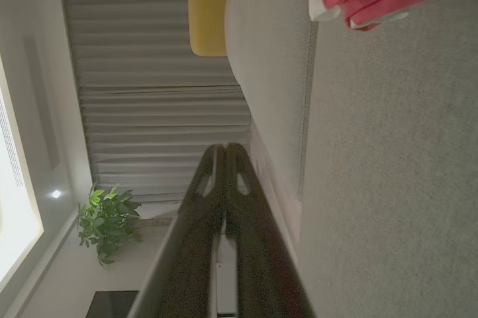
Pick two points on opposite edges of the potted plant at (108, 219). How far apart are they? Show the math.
True span ~ 68.0 cm
Endpoints: (80, 242), (132, 201)
Span in pixels = sqrt((132 - 80)**2 + (242 - 201)**2) = 66 px
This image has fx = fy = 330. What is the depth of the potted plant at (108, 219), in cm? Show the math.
Distance = focal length * true span / span in pixels = 330 * 68.0 / 66 = 340.0 cm
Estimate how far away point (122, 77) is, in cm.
375.7
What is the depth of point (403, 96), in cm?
19.5
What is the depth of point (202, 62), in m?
3.74
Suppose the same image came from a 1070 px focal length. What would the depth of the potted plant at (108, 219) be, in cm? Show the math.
Distance = focal length * true span / span in pixels = 1070 * 68.0 / 66 = 1102.4 cm
